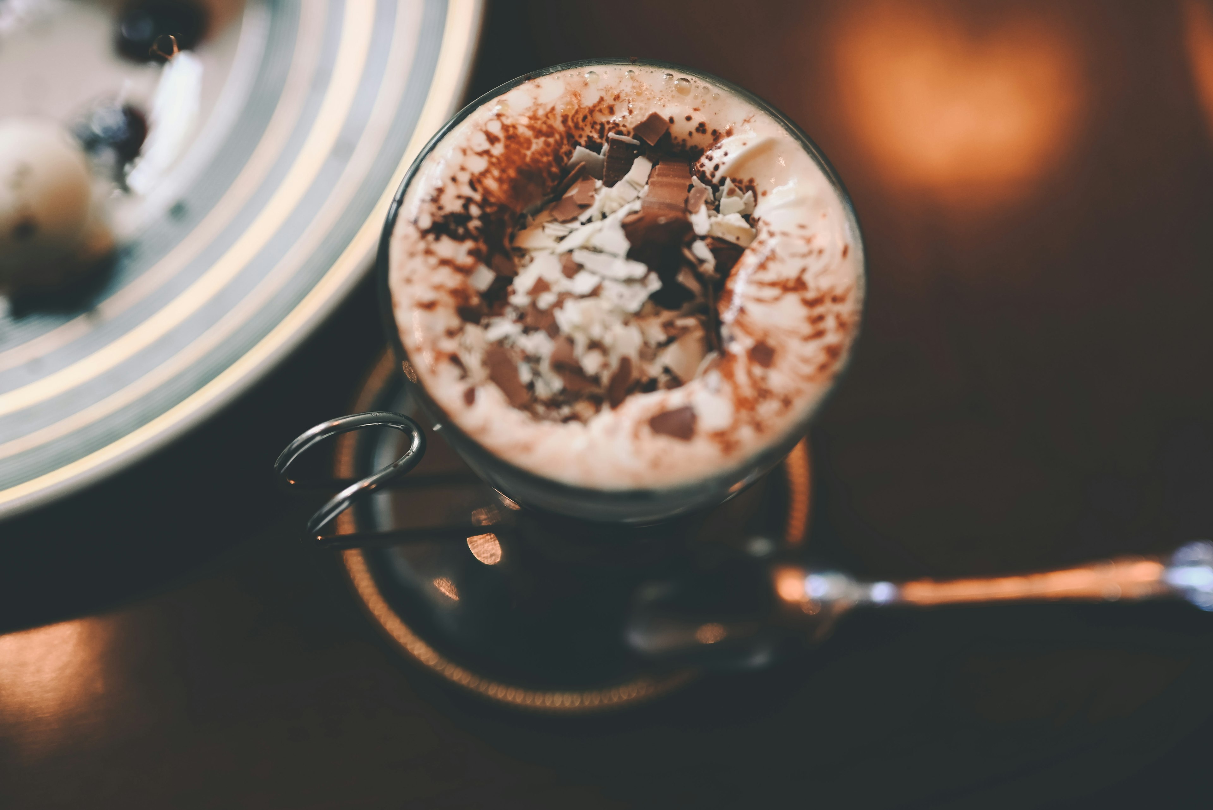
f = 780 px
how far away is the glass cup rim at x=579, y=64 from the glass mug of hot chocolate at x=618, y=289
4.9 centimetres
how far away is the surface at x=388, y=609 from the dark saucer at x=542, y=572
4.0 centimetres
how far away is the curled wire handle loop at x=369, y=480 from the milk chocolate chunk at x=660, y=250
6.9 centimetres
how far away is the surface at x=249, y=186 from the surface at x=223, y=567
9.9 centimetres
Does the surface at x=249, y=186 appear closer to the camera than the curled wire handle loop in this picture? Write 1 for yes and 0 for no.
0
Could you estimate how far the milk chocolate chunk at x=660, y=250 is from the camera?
13.2 centimetres
